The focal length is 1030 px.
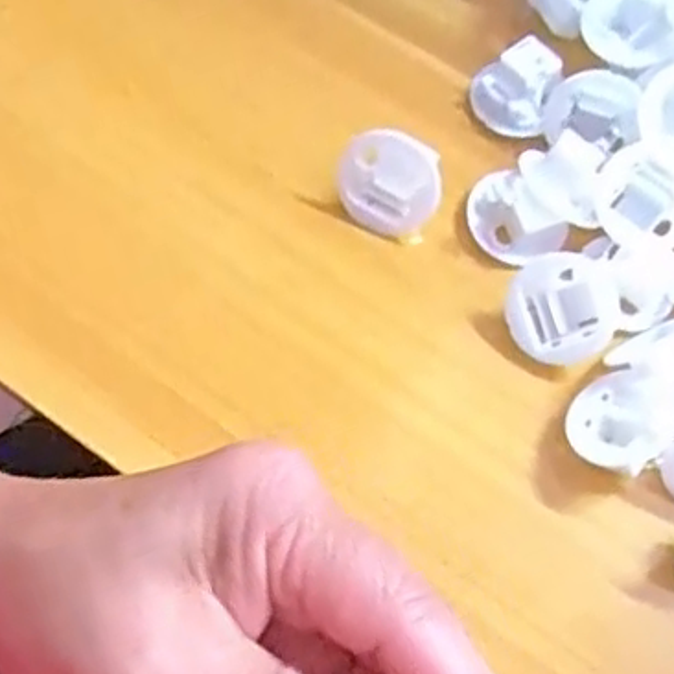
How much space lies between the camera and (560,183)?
321 mm

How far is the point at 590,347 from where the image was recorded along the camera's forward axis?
0.316 meters

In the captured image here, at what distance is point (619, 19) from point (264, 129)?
0.396ft

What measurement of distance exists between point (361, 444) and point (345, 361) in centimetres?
2.8

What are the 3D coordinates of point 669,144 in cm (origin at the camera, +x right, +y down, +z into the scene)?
(10.2, -5.9, 32.2)

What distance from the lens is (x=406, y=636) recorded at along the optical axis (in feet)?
0.649

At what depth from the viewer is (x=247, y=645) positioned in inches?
8.12

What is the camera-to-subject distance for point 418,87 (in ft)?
1.189

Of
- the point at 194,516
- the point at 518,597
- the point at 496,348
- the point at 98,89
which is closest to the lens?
the point at 194,516

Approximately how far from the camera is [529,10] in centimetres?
37.2

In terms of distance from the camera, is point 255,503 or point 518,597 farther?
point 518,597

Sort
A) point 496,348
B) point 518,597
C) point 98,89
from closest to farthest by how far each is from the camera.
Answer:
point 518,597 → point 496,348 → point 98,89

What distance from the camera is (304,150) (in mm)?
350

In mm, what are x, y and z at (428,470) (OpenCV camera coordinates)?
(27, 40, 303)

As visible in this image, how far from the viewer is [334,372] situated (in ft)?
1.045

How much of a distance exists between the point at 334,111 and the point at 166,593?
0.672 feet

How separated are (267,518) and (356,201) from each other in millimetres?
152

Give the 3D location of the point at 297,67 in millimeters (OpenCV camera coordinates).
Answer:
(-13, -92, 364)

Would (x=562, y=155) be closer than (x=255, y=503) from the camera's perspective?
No

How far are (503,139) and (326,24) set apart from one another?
0.075 metres

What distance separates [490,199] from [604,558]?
0.118 metres

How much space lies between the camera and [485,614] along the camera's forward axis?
0.944ft

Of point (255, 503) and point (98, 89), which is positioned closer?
point (255, 503)
